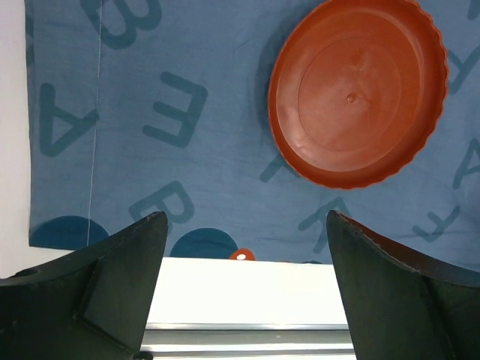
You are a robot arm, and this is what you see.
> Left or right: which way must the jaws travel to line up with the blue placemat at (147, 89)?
The blue placemat? left.
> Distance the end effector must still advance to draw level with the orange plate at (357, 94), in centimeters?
16.3 centimeters in the pointing direction.
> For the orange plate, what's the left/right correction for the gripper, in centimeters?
10.6 centimeters to the right, approximately.
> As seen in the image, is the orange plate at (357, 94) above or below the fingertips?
In the image, the orange plate at (357, 94) is above the fingertips.
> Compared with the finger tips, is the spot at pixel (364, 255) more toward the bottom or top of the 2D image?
The spot at pixel (364, 255) is closer to the bottom edge than the finger tips.
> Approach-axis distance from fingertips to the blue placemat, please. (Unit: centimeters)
Estimated 13.6 centimeters.
